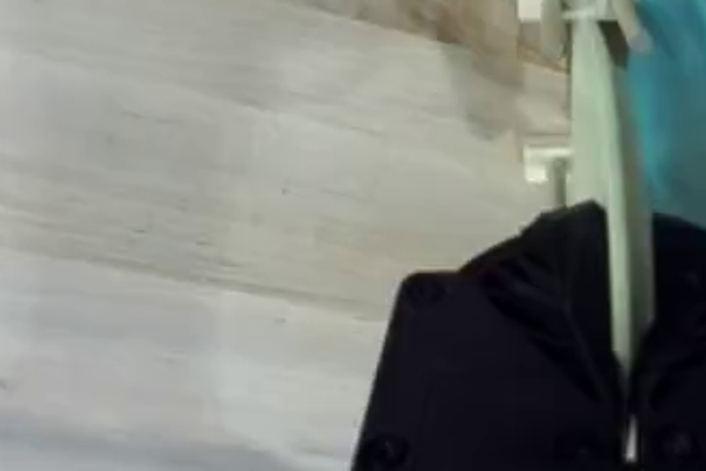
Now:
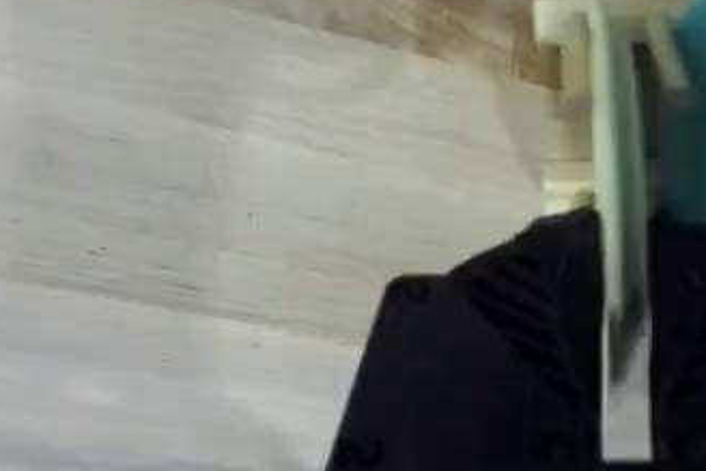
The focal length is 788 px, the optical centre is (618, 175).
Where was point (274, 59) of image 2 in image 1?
[312, 45]
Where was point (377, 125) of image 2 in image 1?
[400, 105]
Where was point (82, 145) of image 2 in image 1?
[139, 126]
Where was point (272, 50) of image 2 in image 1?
[311, 38]
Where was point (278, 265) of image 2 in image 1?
[306, 240]
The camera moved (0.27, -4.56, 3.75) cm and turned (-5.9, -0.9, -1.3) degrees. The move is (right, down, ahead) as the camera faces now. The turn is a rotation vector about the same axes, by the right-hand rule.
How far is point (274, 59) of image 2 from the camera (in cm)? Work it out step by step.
Same point in image 1: (312, 45)
Lens distortion: small
Without the rotation = (312, 45) rotated by (5.9, 0.9, 1.3) degrees = (323, -46)
Disparity in y = -46 − 59 = -105 px
Pixels from centre = -46 − 175 = -221 px
Depth = (focal length × move down − pixels from centre × move ahead) ÷ disparity = (788 × (-4.56) − (-221) × 3.75) ÷ (-105) = (-3593.28 − (-828.75)) ÷ (-105) = -2764.53 ÷ (-105) = 26.3 cm
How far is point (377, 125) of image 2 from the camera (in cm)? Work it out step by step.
Same point in image 1: (400, 105)
Lens distortion: small
Without the rotation = (400, 105) rotated by (5.9, 0.9, 1.3) degrees = (413, 18)
Disparity in y = 18 − 125 = -107 px
Pixels from centre = 18 − 175 = -157 px
Depth = (focal length × move down − pixels from centre × move ahead) ÷ disparity = (788 × (-4.56) − (-157) × 3.75) ÷ (-107) = (-3593.28 − (-588.75)) ÷ (-107) = -3004.53 ÷ (-107) = 28.1 cm
